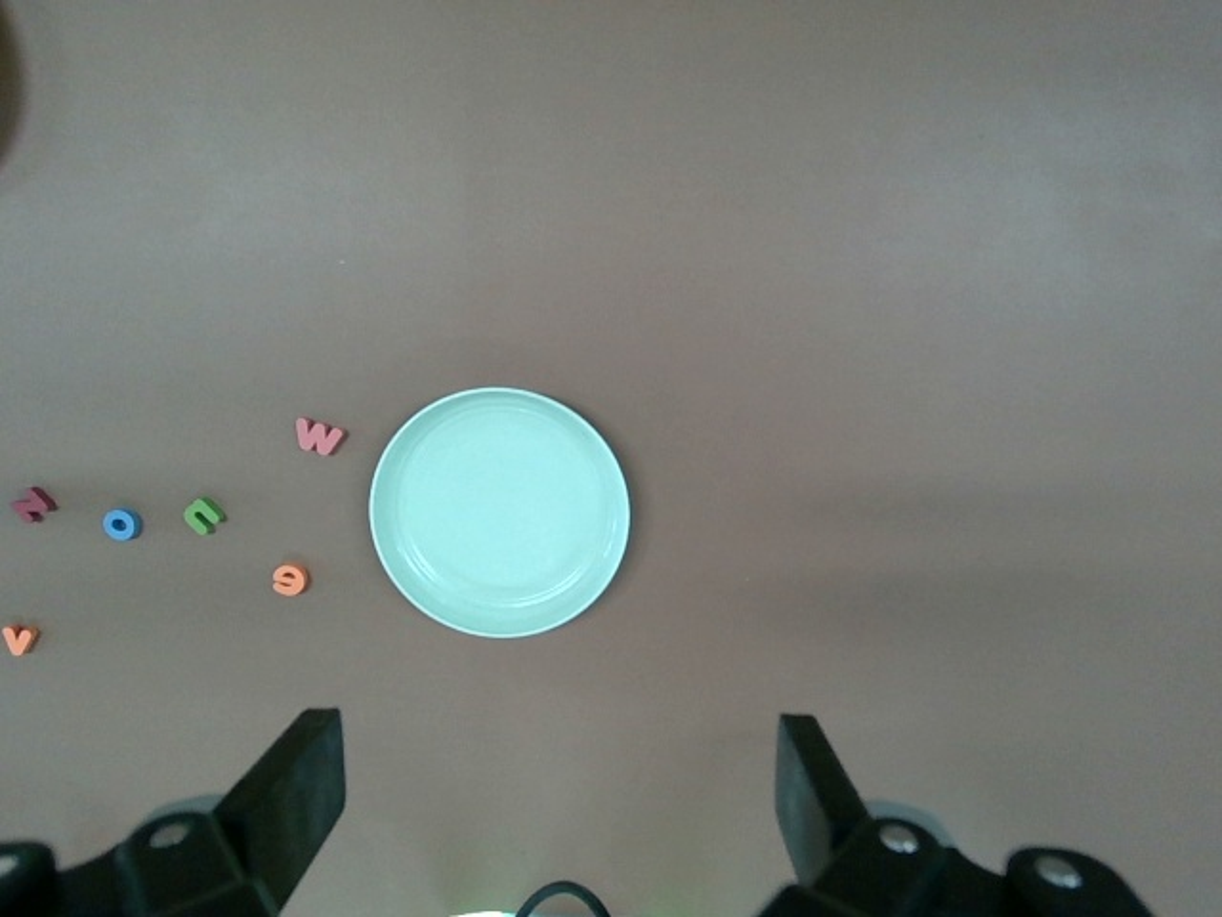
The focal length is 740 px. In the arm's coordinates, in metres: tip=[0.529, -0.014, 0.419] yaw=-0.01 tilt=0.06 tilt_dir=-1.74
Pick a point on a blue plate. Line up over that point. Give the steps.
Blue plate: at (499, 495)
Where the gripper would land: (600, 448)
Error right in the image ≈ -0.082 m
Error up in the image ≈ -0.039 m
Image right, in the arm's axes = (cos(yaw), sin(yaw)) = (cos(-0.01), sin(-0.01)) = (1.000, -0.010)
Image up, in the arm's axes = (-sin(yaw), cos(yaw)) = (0.010, 1.000)
Move = error right × image right + error up × image up = -0.082 × (1.000, -0.010) + (-0.039) × (0.010, 1.000) = (-0.082, -0.038) m
New position = tip + move = (0.529, -0.014) + (-0.082, -0.038) = (0.447, -0.052) m
Distance to move = √((-0.082)² + (-0.038)²) = 0.090 m
Lined up before the move (within 0.02 m)? 0.090 ≥ 0.02, so no
